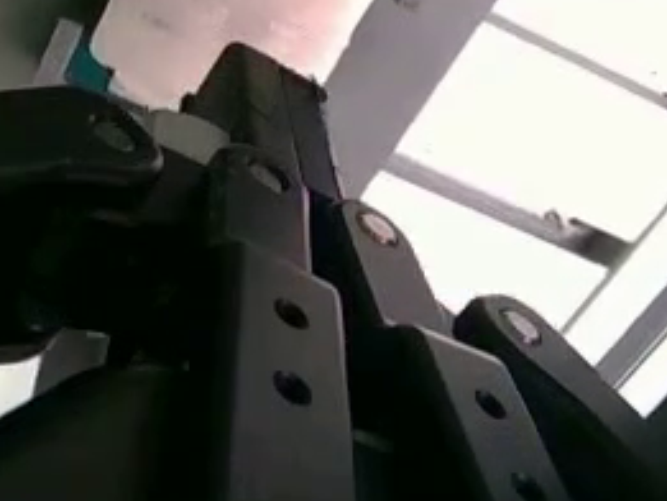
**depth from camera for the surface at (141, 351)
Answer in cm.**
10.7 centimeters, roughly.

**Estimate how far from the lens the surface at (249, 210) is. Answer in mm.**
Somewhere near 111 millimeters.

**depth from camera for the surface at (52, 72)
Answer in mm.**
The depth is 187 millimeters.

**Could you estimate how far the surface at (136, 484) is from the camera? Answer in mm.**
Roughly 76 millimeters from the viewpoint.

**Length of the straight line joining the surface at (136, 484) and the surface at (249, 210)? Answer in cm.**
4.1 centimeters or so.

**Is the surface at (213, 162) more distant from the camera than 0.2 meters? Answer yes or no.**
no

